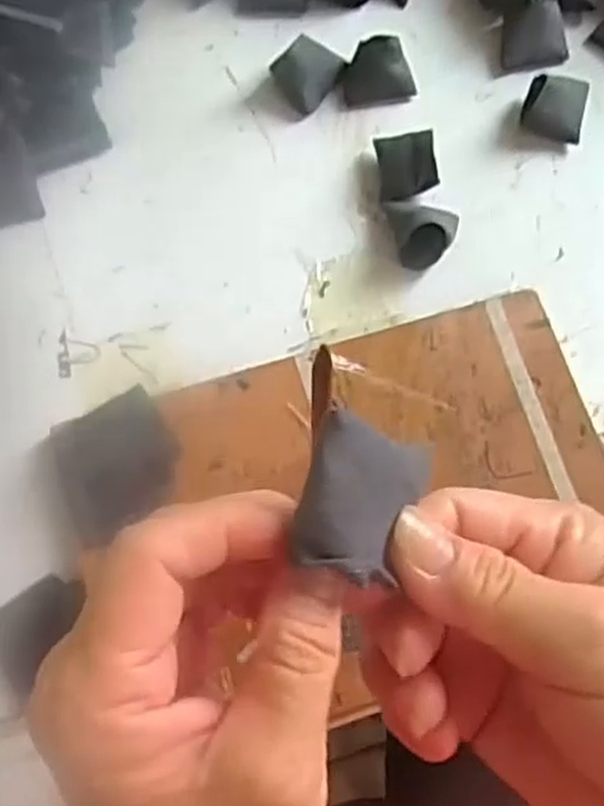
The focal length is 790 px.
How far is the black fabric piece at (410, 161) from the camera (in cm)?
45.6
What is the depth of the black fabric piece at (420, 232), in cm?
43.8
